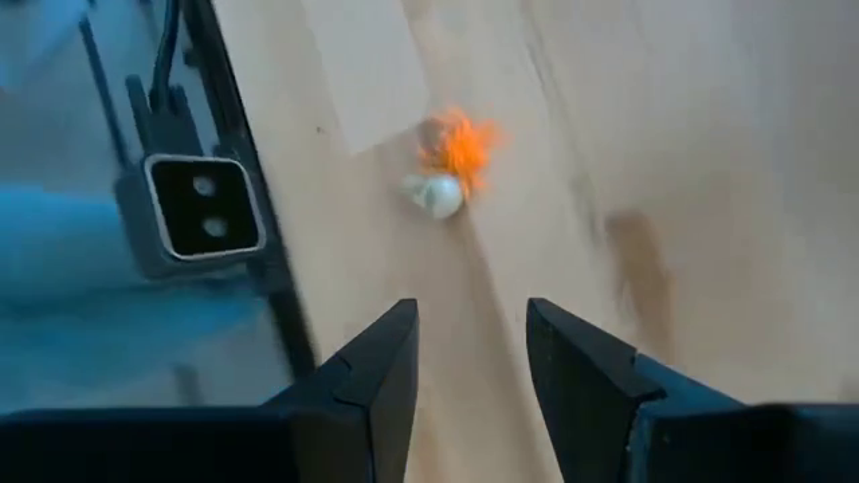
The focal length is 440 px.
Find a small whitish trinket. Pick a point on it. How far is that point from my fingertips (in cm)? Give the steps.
Where the fingertips would meet: pixel (480, 317), depth ≈ 10.9 cm
Small whitish trinket: pixel (434, 189), depth ≈ 16.0 cm
Ahead = object depth − fingertip depth = 16.0 − 10.9 = 5.1 cm
Right of the fingertips ≈ -1.2 cm
Down from the fingertips ≈ -3.8 cm
Straight-line distance = √(ahead² + right² + down²) = √(5.1² + (-1.2)² + (-3.8)²) = 6.5 cm
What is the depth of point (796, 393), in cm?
12.5
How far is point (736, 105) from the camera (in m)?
0.124
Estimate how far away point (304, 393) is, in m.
0.061
